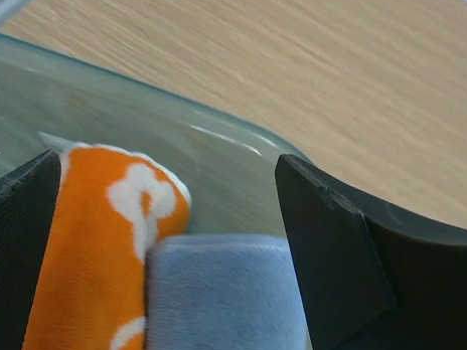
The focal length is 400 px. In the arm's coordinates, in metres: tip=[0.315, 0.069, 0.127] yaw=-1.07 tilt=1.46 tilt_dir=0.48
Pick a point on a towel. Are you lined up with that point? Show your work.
Towel: at (119, 202)
Where the gripper would land, going straight down: (153, 214)
Error right in the image ≈ -0.017 m
Error up in the image ≈ 0.002 m
Image right, in the arm's axes = (cos(yaw), sin(yaw)) = (cos(-1.07), sin(-1.07)) = (0.480, -0.877)
Image up, in the arm's axes = (-sin(yaw), cos(yaw)) = (0.877, 0.480)
Move = error right × image right + error up × image up = -0.017 × (0.480, -0.877) + 0.002 × (0.877, 0.480) = (-0.006, 0.016) m
Goal = tip + move = (0.315, 0.069) + (-0.006, 0.016) = (0.309, 0.085) m
Distance to move = √((-0.006)² + 0.016²) = 0.017 m
Lined up (within 0.02 m)? 0.017 < 0.02, so yes
